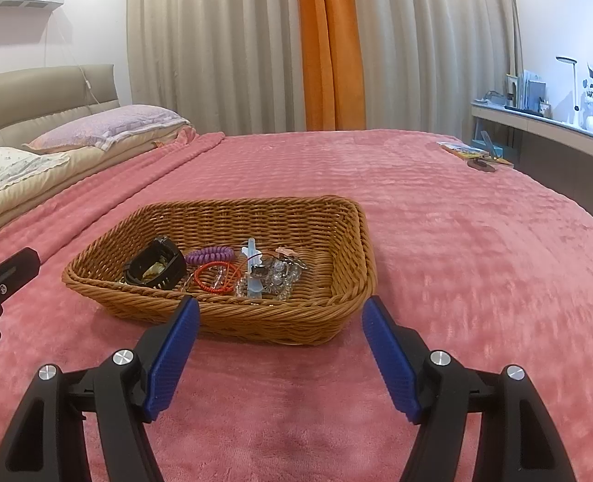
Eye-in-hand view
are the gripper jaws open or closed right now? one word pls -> Open
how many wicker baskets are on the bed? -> Just one
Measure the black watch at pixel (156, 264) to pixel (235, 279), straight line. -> 3.8 in
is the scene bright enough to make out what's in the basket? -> Yes, it's well lit
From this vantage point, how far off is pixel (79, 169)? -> 24.7 in
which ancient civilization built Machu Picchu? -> The Inca
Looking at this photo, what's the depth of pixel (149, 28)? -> 60.4 in
